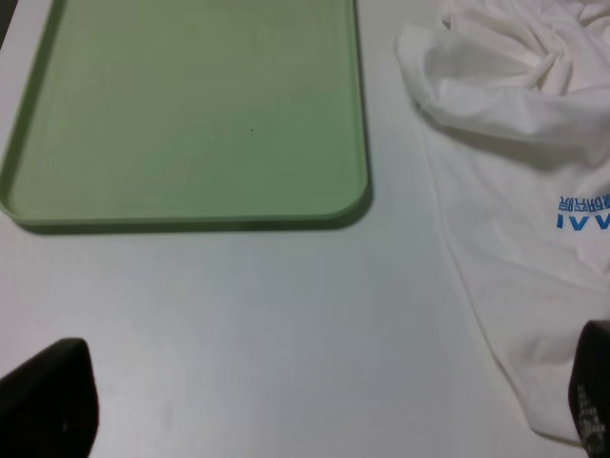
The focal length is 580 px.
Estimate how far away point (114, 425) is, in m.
0.34
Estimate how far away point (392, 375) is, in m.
0.36
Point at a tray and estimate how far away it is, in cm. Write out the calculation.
Location: (191, 115)
Endpoints: (15, 116), (363, 116)
Span in the image = 363 - 15 = 348 px
True span ≈ 26.8 cm
Depth = focal length * true span / span in the image = 580 * 26.8 / 348 = 44.7 cm
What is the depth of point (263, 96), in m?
0.46
